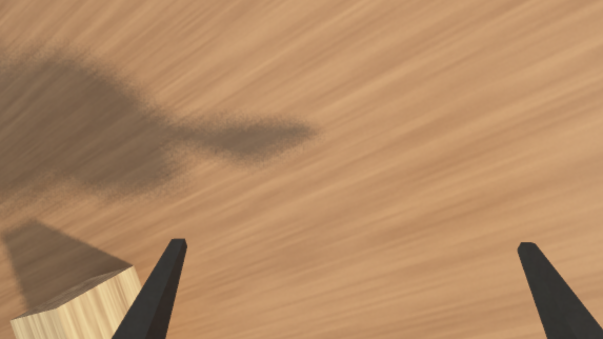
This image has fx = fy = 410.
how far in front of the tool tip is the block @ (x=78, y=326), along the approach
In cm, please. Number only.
3.3
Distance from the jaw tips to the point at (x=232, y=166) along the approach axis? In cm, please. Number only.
9.3
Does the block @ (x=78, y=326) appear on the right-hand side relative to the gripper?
No.
